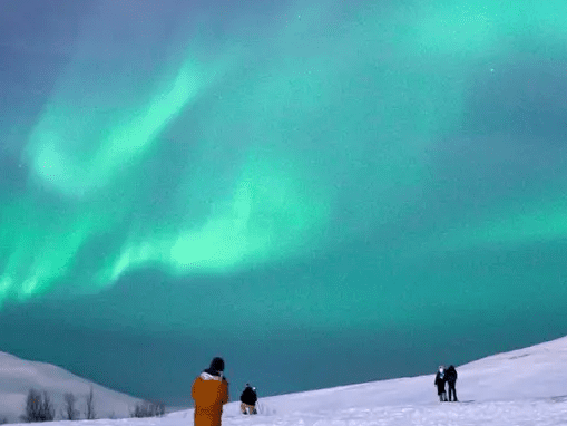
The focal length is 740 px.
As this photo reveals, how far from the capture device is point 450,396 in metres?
40.6

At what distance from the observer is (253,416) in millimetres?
32158

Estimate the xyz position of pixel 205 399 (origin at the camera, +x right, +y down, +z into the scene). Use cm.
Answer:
(-135, 329, 1332)

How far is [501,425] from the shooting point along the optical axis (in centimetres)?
2373

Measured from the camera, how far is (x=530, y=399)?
3335cm

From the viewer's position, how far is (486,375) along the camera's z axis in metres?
55.5

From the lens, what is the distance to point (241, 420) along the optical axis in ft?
93.6

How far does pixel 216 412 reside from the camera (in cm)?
1345

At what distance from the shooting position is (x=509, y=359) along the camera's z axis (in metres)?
71.2

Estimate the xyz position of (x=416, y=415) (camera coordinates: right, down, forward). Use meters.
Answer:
(5.02, 7.59, 28.07)

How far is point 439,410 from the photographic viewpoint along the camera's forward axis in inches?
1164
